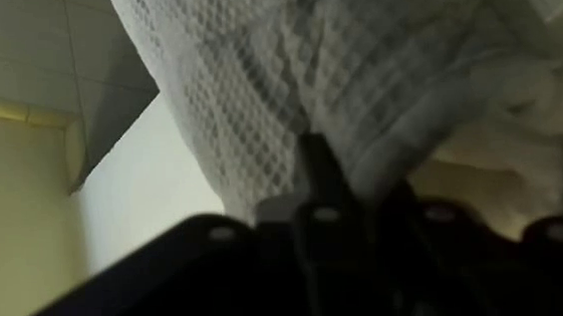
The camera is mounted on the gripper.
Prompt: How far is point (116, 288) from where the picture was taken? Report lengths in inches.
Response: 4.2

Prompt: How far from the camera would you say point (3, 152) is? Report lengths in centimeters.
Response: 62.1

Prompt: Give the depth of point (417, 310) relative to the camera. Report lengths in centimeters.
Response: 13.0

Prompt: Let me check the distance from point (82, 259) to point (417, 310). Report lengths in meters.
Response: 0.512

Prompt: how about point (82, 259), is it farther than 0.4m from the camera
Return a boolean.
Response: true

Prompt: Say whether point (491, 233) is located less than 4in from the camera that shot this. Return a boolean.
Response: false

